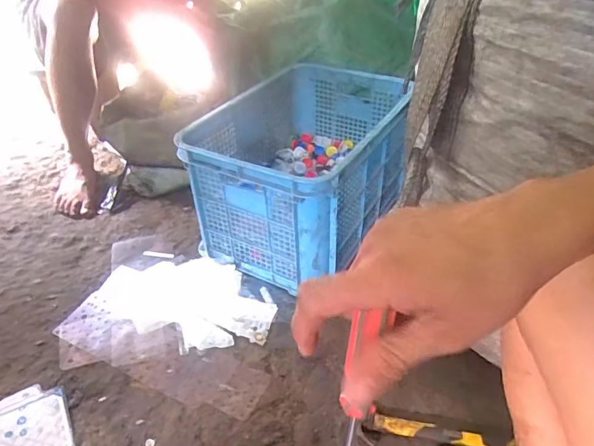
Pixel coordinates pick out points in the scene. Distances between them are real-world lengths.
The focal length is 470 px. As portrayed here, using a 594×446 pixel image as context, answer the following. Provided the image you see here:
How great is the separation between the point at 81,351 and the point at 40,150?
32.81 inches

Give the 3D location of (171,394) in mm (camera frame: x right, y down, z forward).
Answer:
(-222, 302, 834)

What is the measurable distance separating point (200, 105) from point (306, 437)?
0.996 m

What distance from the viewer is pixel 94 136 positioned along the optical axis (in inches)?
56.95

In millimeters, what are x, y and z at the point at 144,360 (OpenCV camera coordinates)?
(-283, 256, 879)

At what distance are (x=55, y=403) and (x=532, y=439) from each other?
28.55 inches

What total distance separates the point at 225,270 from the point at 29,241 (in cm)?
48.8

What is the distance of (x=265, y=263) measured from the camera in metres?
1.007

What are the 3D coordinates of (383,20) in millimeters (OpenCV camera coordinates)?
(234, -547, 1270)

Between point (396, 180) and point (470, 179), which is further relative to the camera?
point (396, 180)

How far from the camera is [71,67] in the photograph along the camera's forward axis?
1.169m

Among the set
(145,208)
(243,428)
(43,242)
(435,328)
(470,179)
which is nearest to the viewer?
(435,328)

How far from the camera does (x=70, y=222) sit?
3.923 feet

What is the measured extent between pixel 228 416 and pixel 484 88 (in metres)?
0.649

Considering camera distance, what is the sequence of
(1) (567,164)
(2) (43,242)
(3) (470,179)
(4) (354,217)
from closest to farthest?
1. (1) (567,164)
2. (3) (470,179)
3. (4) (354,217)
4. (2) (43,242)

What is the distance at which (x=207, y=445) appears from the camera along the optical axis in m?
0.762

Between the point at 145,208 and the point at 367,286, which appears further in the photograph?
the point at 145,208

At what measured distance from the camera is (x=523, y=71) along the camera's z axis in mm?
542

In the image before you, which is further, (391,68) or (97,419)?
(391,68)

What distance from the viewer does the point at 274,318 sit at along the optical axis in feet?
3.087

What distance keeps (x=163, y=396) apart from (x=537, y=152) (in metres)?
0.702

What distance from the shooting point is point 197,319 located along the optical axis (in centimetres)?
94.7

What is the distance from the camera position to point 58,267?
1059 millimetres
